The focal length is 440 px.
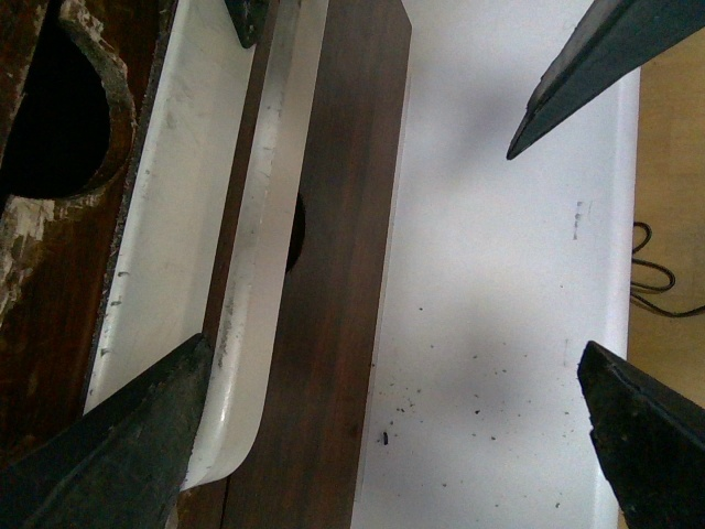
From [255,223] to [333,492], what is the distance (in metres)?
0.159

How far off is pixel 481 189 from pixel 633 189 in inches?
2.88

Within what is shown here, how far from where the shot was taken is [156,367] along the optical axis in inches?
3.38

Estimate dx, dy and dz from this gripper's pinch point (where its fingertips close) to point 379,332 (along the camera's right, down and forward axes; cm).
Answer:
(0.5, 1.7, 15.0)

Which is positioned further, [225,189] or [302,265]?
[302,265]

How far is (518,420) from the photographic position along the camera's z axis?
214 mm

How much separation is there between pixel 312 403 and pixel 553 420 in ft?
0.379

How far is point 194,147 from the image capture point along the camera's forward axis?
105 millimetres

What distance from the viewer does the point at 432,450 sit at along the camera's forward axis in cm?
22.8

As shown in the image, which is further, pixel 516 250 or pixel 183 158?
pixel 516 250

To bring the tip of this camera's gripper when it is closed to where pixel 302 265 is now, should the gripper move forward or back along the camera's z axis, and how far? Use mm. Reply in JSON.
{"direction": "forward", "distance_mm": 74}

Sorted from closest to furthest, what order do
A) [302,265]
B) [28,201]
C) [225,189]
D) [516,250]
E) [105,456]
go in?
[105,456]
[28,201]
[225,189]
[302,265]
[516,250]

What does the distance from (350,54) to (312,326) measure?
0.127m

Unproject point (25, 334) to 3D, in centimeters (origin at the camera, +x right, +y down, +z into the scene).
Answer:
(-6.4, 1.3, 8.6)

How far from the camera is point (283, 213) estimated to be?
0.119 metres

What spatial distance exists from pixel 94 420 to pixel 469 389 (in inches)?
7.47

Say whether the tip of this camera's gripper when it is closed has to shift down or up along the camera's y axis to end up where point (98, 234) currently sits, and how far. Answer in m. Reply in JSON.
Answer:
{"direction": "up", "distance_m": 0.026}

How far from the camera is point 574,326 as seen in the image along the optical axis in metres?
0.212

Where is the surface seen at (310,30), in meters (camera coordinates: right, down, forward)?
(-0.012, -0.070, 0.127)

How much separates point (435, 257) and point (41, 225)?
19.3cm

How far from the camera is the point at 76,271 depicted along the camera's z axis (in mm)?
92

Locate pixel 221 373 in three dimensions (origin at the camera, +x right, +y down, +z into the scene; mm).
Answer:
(-30, 23, 101)

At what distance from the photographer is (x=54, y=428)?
0.089 meters

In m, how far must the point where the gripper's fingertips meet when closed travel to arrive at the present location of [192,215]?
0.058

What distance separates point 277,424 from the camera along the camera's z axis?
16.6 centimetres

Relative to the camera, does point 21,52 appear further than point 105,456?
Yes

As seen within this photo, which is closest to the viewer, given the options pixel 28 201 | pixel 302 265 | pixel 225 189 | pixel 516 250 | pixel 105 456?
pixel 105 456
